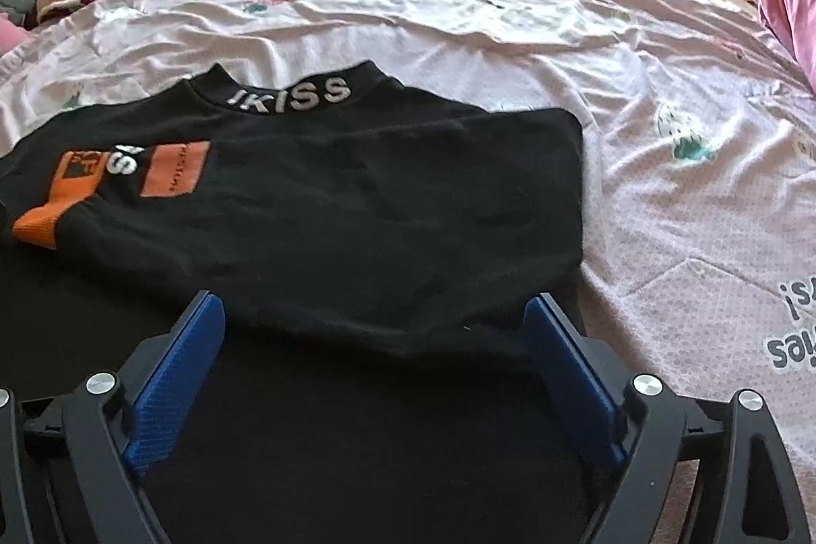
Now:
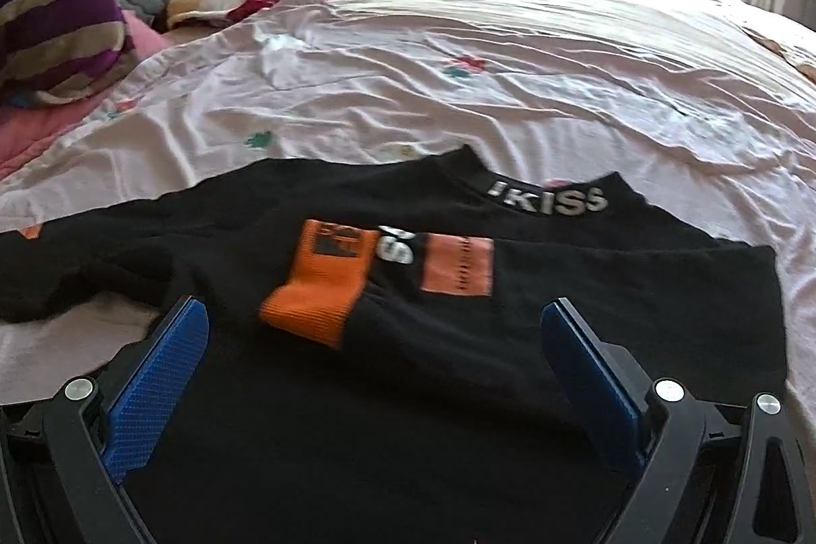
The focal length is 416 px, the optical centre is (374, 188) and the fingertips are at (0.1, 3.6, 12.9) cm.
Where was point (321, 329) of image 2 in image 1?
[45, 235]
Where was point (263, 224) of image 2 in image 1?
[39, 164]
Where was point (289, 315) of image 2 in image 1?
[25, 227]
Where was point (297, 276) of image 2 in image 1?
[50, 200]
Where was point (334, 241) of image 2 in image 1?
[80, 166]
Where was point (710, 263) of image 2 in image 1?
[462, 133]
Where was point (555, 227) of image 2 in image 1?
[285, 123]
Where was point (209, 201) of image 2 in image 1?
[15, 157]
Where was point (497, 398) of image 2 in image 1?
[153, 280]
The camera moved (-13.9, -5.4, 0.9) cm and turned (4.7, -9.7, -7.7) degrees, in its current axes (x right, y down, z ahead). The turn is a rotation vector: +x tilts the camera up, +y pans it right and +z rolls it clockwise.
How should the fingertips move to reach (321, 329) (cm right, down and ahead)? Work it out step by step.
Match in image 1: (45, 235)
Lens distortion: too large to triangulate
Estimated depth ≈ 21.0 cm
Right of the camera ≈ -2.8 cm
Down from the camera ≈ 7.5 cm
Offset = (right, down, depth) - fingertips = (-2.8, 7.5, 21.0) - (0.1, 3.6, 12.9) = (-2.9, 3.9, 8.1) cm
Would closing now pinch that exact spot? no
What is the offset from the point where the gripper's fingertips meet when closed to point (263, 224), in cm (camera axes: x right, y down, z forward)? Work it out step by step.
Match in image 1: (39, 164)
Lens distortion: too large to triangulate
Estimated depth ≈ 28.5 cm
Right of the camera ≈ -7.8 cm
Down from the camera ≈ 2.6 cm
Offset = (right, down, depth) - fingertips = (-7.8, 2.6, 28.5) - (0.1, 3.6, 12.9) = (-7.9, -1.0, 15.6) cm
Would closing now pinch that exact spot? no
